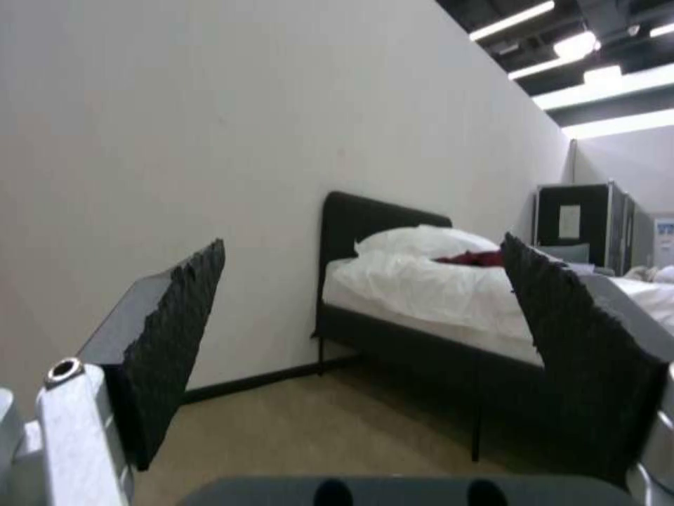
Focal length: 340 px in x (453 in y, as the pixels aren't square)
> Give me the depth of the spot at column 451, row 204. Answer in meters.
About 3.075 m.
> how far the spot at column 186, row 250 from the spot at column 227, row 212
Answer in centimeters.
About 24.5 cm.
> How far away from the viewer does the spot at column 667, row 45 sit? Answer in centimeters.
About 580.1 cm.
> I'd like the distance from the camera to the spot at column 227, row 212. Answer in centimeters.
About 169.8 cm.
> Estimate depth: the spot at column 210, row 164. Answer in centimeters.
About 162.5 cm.
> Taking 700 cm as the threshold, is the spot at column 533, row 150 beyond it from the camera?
No.
